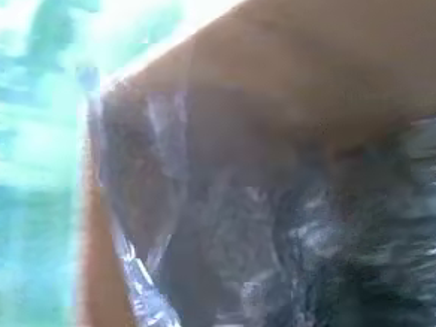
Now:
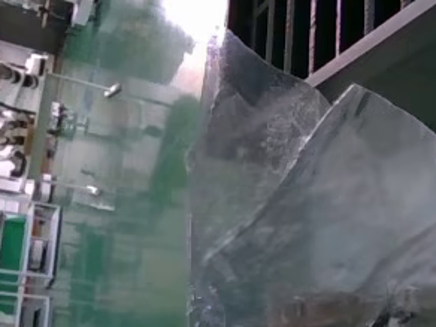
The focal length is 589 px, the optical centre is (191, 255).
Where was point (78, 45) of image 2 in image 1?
out of view
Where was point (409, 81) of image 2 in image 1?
out of view
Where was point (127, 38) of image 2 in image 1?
out of view
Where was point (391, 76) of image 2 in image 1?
out of view
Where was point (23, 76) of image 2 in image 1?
out of view
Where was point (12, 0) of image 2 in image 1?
out of view
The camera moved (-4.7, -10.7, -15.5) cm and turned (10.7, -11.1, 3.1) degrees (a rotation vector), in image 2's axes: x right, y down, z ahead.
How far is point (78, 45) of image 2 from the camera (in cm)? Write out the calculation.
Same point in image 1: out of view, so can't triangulate
Depth ≈ 763.6 cm
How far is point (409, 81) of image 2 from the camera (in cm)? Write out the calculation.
Same point in image 1: out of view, so can't triangulate
Depth ≈ 41.8 cm
